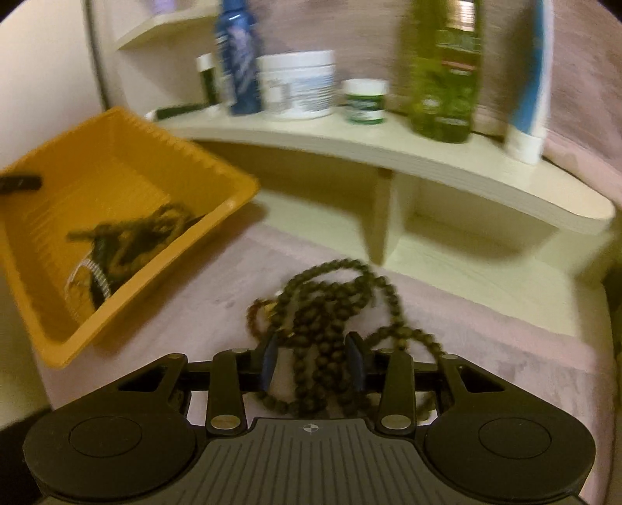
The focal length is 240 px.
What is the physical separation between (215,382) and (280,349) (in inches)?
3.02

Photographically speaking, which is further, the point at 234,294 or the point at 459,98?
the point at 234,294

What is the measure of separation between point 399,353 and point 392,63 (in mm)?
198

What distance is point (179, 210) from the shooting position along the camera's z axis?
0.750 feet

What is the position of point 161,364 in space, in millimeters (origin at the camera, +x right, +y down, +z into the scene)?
(-55, 39, 80)

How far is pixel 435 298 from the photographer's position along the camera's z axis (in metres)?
0.163

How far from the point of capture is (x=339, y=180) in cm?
25.7

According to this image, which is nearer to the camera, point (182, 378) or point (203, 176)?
point (182, 378)

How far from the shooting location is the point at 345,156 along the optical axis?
0.155 m

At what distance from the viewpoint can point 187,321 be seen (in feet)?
0.528

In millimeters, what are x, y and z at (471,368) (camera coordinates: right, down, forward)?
(58, 39, 75)

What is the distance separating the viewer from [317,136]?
0.155 metres

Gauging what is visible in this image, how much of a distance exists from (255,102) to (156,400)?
0.228 meters

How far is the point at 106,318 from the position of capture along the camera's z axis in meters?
0.109

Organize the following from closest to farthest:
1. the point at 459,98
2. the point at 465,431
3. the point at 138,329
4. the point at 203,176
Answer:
the point at 465,431 < the point at 459,98 < the point at 138,329 < the point at 203,176

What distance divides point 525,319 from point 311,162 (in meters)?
0.246

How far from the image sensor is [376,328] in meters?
0.151

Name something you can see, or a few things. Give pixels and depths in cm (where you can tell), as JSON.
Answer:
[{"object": "shelf", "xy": [388, 152], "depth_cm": 13.8}, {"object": "pink cloth", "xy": [518, 357], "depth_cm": 12.1}, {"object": "dark bead necklace", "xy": [334, 310]}]
